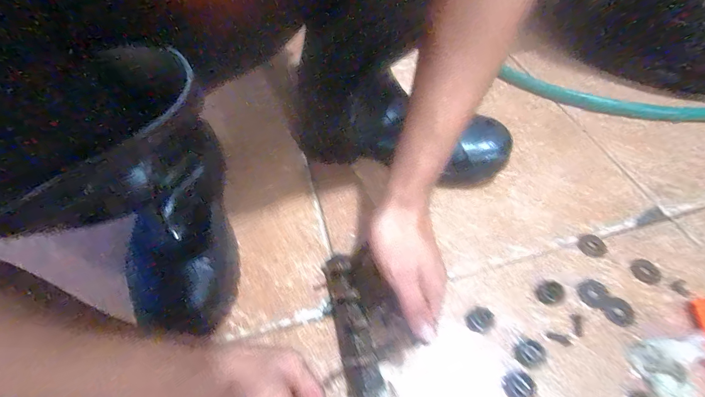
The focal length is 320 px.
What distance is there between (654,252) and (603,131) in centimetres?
19.1

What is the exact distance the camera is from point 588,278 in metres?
0.350

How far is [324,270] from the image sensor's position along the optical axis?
0.368 metres

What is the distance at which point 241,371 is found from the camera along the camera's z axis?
217 mm

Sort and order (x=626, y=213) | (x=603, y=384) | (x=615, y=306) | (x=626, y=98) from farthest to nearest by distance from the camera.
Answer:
(x=626, y=98) > (x=626, y=213) > (x=615, y=306) > (x=603, y=384)

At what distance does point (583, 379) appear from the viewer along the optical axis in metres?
0.297

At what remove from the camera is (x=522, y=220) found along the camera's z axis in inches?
15.62

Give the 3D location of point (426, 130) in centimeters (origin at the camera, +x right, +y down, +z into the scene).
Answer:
(5.6, -5.2, 24.5)

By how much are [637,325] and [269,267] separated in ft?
1.260

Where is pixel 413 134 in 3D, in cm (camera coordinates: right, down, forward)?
(4.7, -5.0, 25.2)

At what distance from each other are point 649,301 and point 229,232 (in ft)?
1.494

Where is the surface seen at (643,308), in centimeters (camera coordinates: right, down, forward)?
(29.5, 11.1, 32.8)

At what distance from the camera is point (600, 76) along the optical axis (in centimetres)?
54.1

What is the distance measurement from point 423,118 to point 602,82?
47.8 cm

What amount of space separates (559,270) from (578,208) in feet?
0.314

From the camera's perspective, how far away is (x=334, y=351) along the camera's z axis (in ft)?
1.059

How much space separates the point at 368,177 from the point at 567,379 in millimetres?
301

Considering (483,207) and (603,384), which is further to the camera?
(483,207)

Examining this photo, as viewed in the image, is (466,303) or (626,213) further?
(626,213)

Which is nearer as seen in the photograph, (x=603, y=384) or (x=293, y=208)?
(x=603, y=384)

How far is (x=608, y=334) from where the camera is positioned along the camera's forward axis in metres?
0.316

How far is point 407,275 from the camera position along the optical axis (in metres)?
0.250

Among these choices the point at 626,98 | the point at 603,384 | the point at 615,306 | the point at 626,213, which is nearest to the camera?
the point at 603,384
